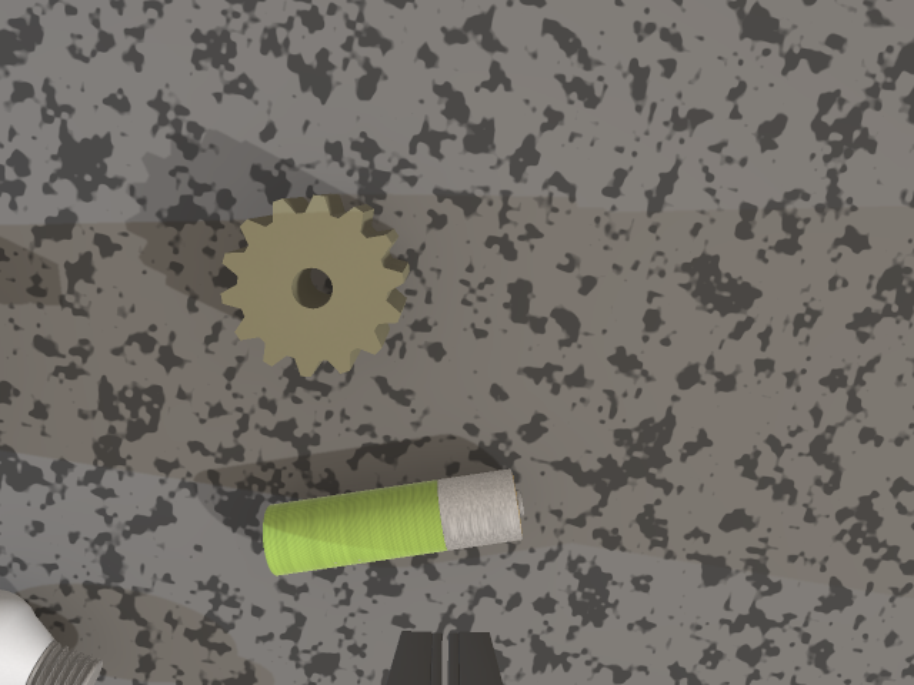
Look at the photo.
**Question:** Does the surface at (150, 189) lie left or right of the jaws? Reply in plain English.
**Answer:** Aligning the TCP with the surface at (150, 189) requires a shift to the left.

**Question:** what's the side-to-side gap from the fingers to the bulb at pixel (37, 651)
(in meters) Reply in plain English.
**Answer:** The side-to-side move that centers the gripper on the bulb at pixel (37, 651) is 0.107m left.

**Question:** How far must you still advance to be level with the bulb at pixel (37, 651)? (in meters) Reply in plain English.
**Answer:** Along the tool axis, the bulb at pixel (37, 651) sits beyond the tool tip by 0.064m.

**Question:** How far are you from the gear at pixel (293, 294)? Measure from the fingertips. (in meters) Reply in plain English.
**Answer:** The straight-line distance between the gripper tips and the gear at pixel (293, 294) is 0.086m.

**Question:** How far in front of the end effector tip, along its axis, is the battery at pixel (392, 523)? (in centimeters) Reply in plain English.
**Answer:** The along-axis distance from the fingertips to the battery at pixel (392, 523) works out to 6.4cm.

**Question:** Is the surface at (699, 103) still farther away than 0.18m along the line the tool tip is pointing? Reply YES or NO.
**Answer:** NO

